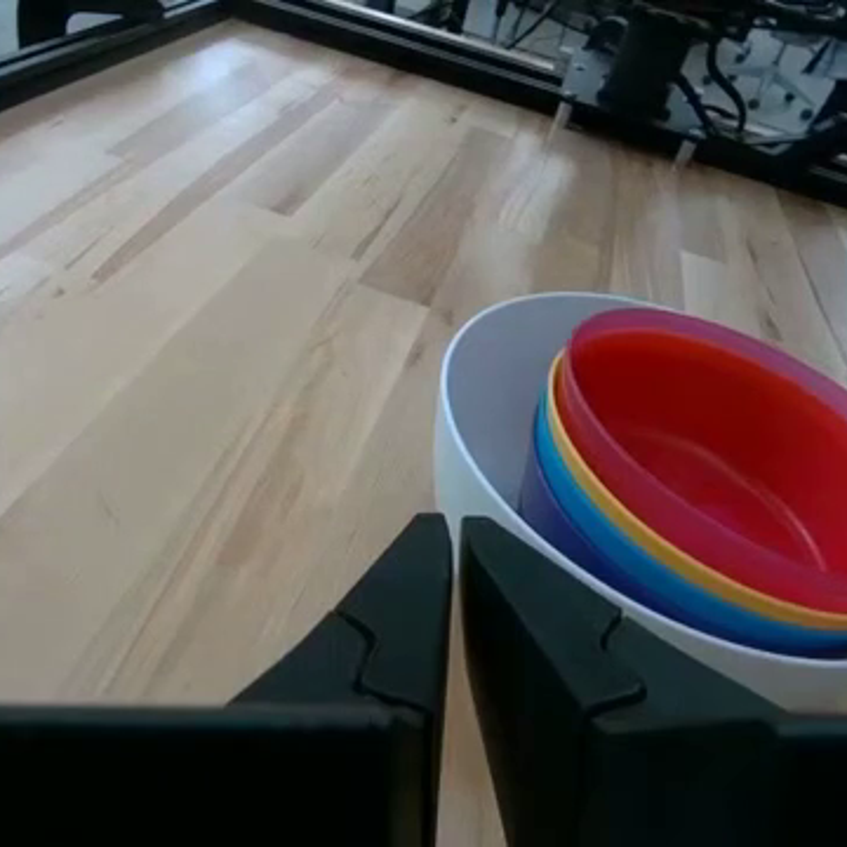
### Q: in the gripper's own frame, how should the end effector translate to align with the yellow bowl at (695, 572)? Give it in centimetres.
Shift 6.3 cm right and 3.9 cm down.

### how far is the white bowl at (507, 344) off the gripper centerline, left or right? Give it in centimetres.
3.0 cm right, more or less.

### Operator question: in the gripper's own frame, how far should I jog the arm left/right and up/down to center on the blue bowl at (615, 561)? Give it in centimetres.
The gripper should go 4.6 cm right and 4.0 cm down.

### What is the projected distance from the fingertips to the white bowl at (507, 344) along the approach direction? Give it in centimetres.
16.3 cm from the fingertips.

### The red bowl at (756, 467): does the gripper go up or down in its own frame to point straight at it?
In the gripper frame, the vertical direction toward the red bowl at (756, 467) is down.

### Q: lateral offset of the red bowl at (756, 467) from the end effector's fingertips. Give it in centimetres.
Probably 11.9 cm right.

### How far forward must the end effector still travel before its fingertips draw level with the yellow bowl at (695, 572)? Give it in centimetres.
Around 6.4 cm to go.

